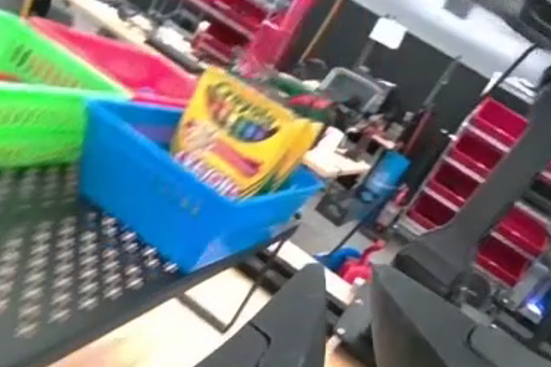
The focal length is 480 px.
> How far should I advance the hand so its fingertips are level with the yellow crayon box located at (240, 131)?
21.8 cm
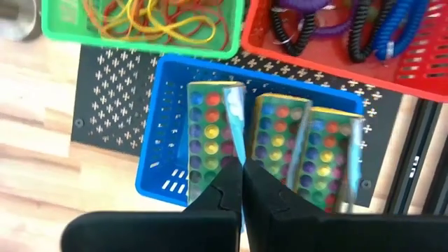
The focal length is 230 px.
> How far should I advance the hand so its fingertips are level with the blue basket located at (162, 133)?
8.3 cm
